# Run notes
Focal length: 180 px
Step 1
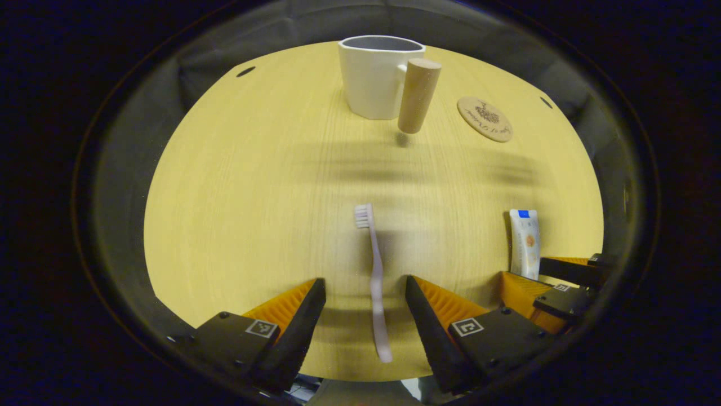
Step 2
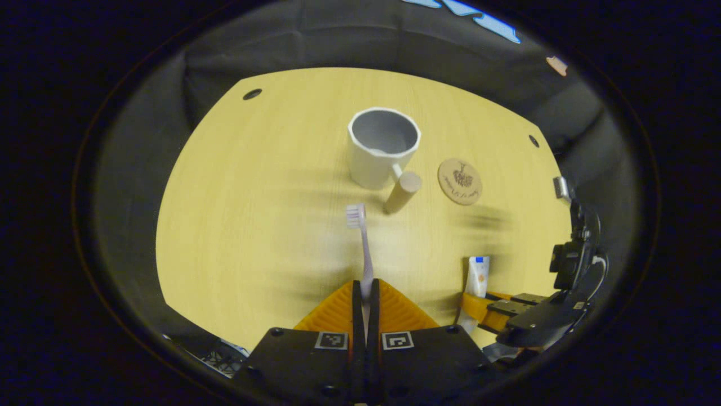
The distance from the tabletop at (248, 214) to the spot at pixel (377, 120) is 26.0 centimetres.
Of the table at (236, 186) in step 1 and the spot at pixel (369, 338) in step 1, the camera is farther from the table at (236, 186) in step 1.
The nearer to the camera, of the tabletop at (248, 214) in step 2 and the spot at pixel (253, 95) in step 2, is the tabletop at (248, 214) in step 2.
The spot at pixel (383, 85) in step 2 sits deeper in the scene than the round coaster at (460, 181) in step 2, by 8.2 centimetres.
